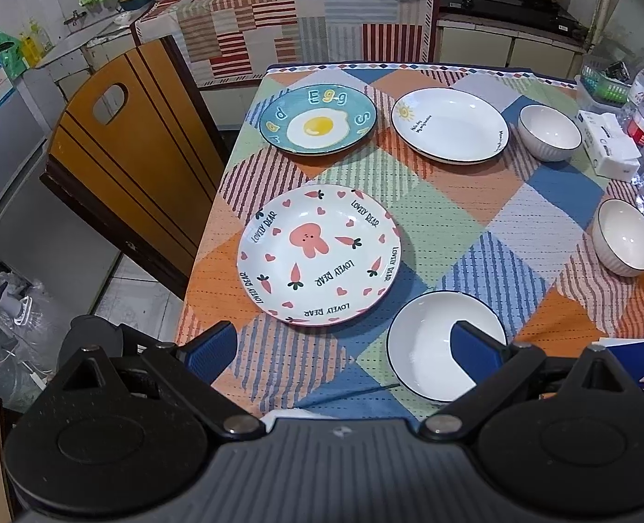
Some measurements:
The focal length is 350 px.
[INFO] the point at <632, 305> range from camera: 33.7 centimetres
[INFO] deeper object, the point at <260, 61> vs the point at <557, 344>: the point at <260, 61>
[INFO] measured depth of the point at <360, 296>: 39.6 centimetres
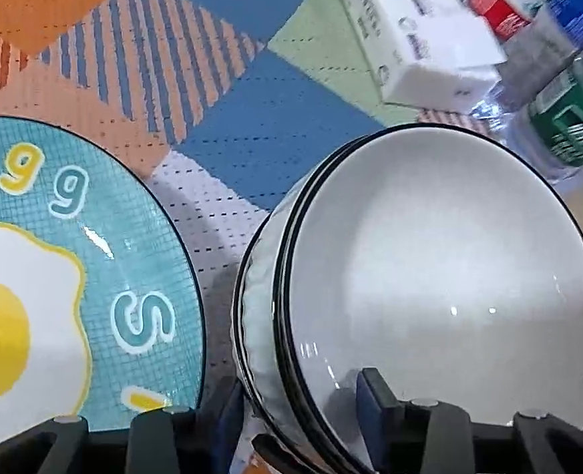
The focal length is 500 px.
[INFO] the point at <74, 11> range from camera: 30.7 centimetres
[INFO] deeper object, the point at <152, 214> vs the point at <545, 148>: the point at <545, 148>
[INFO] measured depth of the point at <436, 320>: 16.9 centimetres
